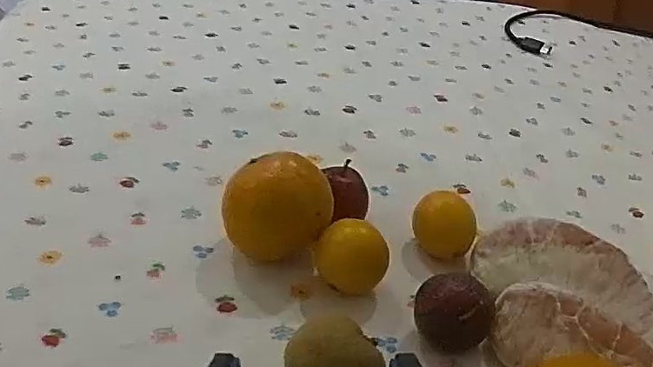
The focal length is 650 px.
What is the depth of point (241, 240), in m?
0.22
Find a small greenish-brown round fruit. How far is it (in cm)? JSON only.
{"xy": [332, 362], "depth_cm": 17.0}
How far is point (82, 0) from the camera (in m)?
0.44
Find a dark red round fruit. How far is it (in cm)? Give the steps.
Position in the image: (454, 310)
Edge pixels: (453, 271), (453, 354)
Span in pixels = 354 - 271 = 83 px
Real span: about 2.6 cm
Depth = focal length * real span / span in pixels = 650 * 2.6 / 83 = 20.4 cm
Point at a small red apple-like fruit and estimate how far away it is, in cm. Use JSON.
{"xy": [348, 192], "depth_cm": 24.2}
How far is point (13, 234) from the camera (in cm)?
22.3
